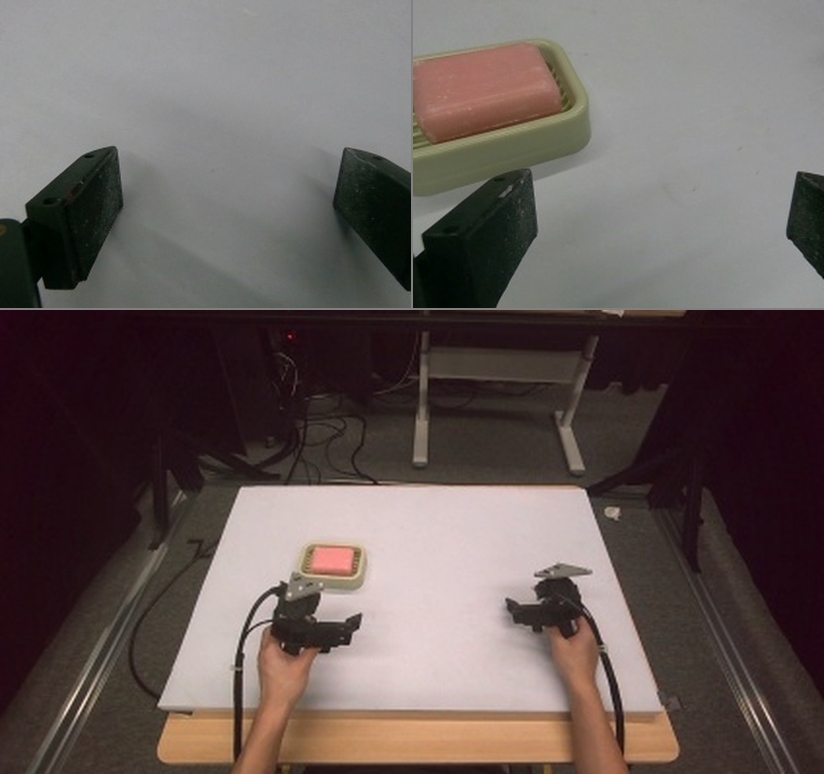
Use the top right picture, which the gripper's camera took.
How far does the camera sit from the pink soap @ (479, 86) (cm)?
16.9
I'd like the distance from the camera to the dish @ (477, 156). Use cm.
17.0
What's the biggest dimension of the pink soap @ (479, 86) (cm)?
7.4
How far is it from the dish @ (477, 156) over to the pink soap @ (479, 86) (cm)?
3.9
